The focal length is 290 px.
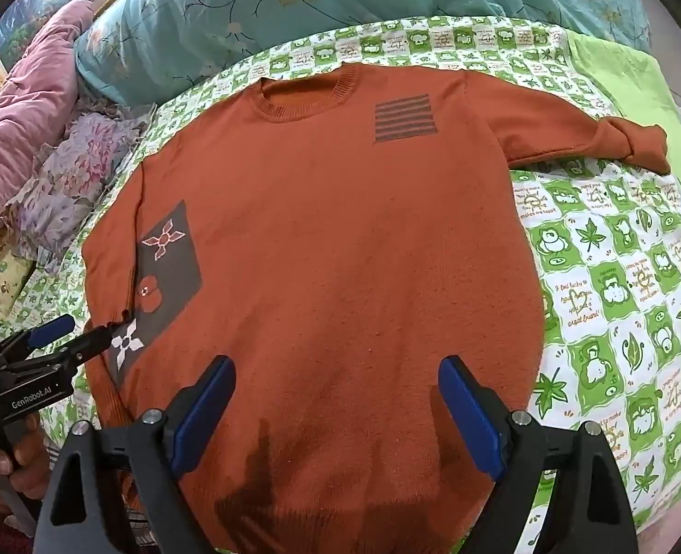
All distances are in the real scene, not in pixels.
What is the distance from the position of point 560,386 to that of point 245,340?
0.680ft

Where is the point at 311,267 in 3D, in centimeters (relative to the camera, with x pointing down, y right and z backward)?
(-0.7, -2.0, -20.2)

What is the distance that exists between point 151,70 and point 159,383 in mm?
633

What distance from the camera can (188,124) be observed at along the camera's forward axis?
15.91 inches

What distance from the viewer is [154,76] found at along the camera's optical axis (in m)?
0.411

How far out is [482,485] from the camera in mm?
107

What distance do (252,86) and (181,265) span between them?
326 millimetres

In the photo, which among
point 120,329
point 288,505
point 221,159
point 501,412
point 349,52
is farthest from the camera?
point 349,52

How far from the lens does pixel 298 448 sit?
0.478ft

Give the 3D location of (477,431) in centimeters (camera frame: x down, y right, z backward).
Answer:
(5.0, 4.5, -7.5)

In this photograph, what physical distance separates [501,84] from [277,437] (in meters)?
0.447

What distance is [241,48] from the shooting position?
0.398 metres

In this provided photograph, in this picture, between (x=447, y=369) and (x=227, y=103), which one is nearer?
(x=447, y=369)

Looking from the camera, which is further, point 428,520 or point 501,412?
point 428,520

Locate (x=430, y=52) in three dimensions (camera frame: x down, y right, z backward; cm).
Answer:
(-37.5, 15.1, -35.0)

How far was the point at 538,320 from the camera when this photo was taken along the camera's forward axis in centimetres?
13.9

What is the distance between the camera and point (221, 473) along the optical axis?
142mm

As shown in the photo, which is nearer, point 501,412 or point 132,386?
point 501,412

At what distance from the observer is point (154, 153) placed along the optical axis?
0.410 metres

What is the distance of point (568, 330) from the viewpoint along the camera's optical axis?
135mm

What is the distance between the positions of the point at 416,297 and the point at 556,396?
11.1 cm

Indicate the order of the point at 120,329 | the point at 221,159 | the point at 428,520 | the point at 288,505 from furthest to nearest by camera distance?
the point at 221,159
the point at 120,329
the point at 288,505
the point at 428,520

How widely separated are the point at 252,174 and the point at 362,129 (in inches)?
5.11
